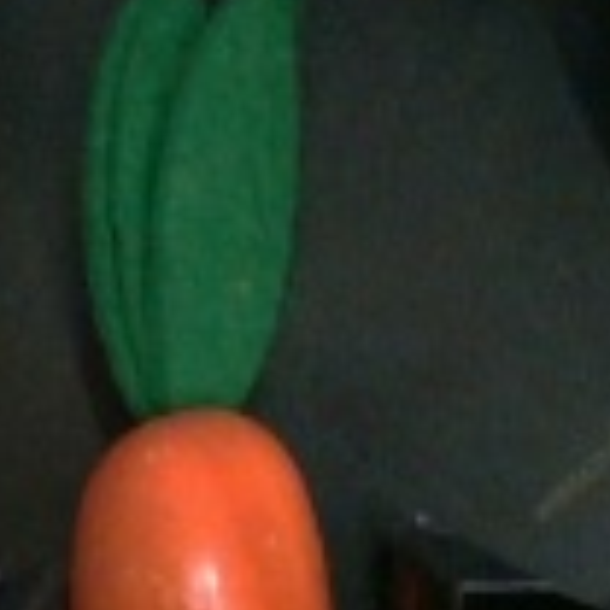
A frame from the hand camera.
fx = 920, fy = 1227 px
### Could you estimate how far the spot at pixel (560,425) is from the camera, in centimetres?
14.8 centimetres

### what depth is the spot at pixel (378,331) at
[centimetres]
15.2 centimetres

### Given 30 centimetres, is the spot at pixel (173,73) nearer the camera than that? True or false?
true

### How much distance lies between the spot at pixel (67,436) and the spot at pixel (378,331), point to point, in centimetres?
5.3 centimetres

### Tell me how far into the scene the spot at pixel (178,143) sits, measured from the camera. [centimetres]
14.8 centimetres

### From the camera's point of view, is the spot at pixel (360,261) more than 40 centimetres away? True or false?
false

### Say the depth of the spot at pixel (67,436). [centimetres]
15.2 centimetres

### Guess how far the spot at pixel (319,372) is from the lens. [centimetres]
15.2 centimetres

